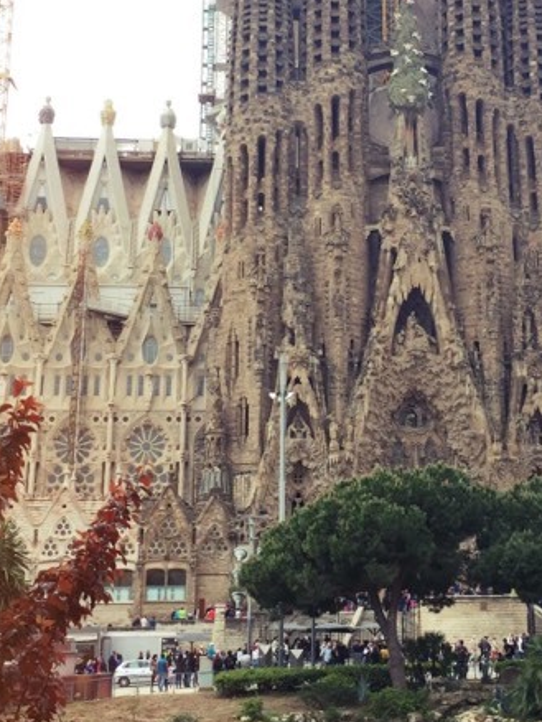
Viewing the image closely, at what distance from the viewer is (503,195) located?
196 ft

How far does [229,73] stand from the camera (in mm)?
63489

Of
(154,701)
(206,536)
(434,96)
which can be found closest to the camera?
(154,701)

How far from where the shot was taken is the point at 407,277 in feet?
187

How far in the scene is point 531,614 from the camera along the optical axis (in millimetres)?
37526

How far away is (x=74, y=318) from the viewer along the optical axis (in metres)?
63.7

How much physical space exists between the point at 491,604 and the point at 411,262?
20.1m

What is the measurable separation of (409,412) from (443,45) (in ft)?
67.5

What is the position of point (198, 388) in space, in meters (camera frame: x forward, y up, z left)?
(62.50, -1.36, 3.73)

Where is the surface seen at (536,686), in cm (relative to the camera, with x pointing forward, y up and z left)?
(2724, -732, -601)

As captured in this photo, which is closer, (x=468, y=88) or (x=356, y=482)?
(x=356, y=482)

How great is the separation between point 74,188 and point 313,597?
50371 mm

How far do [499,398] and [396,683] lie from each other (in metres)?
27.6

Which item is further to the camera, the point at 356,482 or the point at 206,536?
the point at 206,536

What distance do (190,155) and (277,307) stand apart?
21.9m

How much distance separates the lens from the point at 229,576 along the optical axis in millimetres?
54023

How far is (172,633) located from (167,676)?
9290 millimetres

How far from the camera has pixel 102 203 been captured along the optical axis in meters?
72.8

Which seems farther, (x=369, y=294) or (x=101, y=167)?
(x=101, y=167)

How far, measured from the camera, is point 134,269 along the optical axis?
232ft

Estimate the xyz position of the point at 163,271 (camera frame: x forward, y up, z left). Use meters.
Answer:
(65.64, 4.97, 5.86)

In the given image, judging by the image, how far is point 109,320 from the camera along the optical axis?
2708 inches

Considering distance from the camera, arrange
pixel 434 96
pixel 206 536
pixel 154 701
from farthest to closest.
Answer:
pixel 434 96 → pixel 206 536 → pixel 154 701
